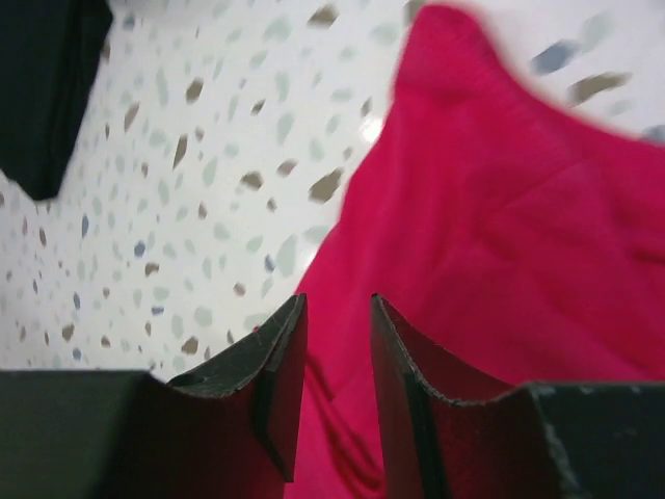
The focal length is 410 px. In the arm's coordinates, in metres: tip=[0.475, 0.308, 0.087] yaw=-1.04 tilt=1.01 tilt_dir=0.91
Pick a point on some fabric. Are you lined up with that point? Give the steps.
Fabric: at (504, 220)
Spot straight below the gripper: (401, 295)
Gap right in the picture ≈ 0.050 m
Gap up in the picture ≈ 0.033 m
Picture right, in the arm's axes = (cos(yaw), sin(yaw)) = (cos(-1.04), sin(-1.04)) = (0.506, -0.862)
Picture up, in the arm's axes = (-sin(yaw), cos(yaw)) = (0.862, 0.506)
Move = gap right × picture right + gap up × picture up = 0.050 × (0.506, -0.862) + 0.033 × (0.862, 0.506) = (0.054, -0.026) m
Goal = tip + move = (0.475, 0.308) + (0.054, -0.026) = (0.529, 0.282) m
Distance to move = √(0.054² + (-0.026)²) = 0.060 m
Lined up (within 0.02 m)? 0.060 ≥ 0.02, so no
